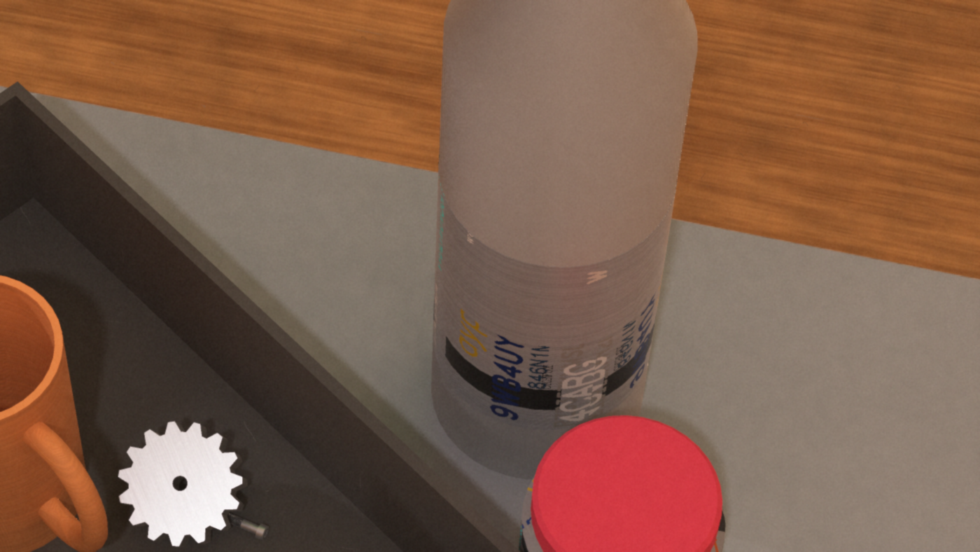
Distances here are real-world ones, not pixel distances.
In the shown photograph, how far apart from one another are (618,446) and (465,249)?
3.64 inches

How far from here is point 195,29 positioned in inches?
91.69

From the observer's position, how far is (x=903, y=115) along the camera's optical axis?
2.305 meters

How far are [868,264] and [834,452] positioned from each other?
96 mm

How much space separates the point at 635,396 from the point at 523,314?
10.5 cm

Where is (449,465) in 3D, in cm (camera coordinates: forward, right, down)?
(112.5, -1.7, 7.7)

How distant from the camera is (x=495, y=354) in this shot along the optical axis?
3.450 ft

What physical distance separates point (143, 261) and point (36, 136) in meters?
0.069

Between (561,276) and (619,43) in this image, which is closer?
(619,43)

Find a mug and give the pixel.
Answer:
(40, 433)

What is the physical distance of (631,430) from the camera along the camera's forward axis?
102.6cm

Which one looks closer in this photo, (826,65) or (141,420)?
(141,420)

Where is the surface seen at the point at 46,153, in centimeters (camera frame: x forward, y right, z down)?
(114.0, -18.3, -5.1)

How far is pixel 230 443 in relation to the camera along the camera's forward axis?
1123 mm

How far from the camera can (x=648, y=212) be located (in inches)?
38.87

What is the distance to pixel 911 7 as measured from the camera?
7.775ft

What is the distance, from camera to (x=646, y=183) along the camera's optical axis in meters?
0.969

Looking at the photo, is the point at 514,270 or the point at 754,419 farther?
the point at 754,419
